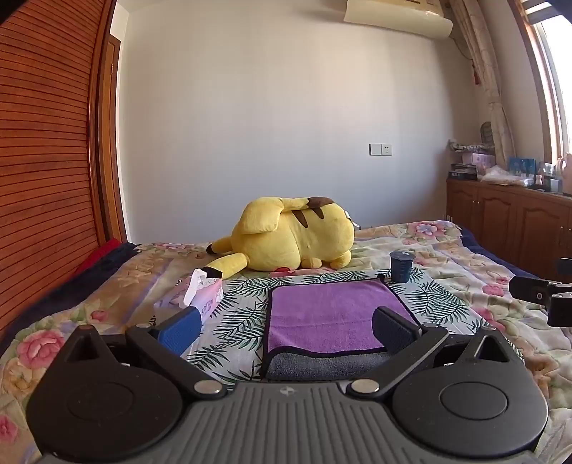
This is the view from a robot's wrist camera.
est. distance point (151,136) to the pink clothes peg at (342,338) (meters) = no pink clothes peg in view
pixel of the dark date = not visible
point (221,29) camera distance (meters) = 1.37
